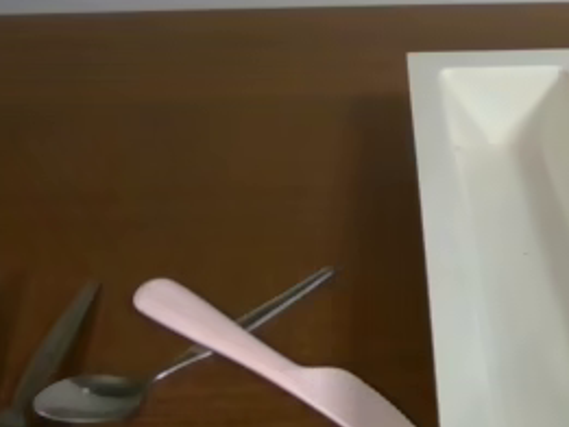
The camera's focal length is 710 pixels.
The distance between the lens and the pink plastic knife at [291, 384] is two hundred ninety-six millimetres.
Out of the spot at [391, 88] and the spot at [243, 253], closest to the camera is the spot at [243, 253].
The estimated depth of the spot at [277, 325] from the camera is three hundred twenty-eight millimetres.
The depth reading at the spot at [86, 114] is five hundred six millimetres.
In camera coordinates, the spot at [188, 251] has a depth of three hundred seventy-eight millimetres.
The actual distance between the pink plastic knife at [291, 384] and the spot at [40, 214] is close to one hundred ninety-six millimetres.
